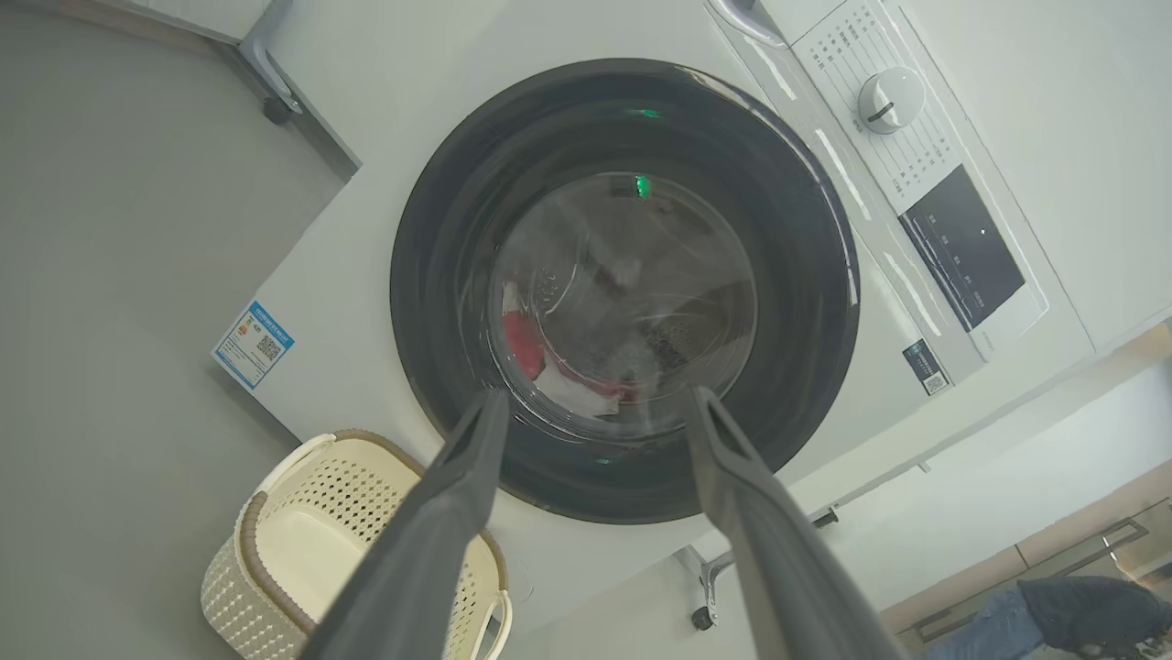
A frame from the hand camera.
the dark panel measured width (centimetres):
6.7
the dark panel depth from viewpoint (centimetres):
40.3
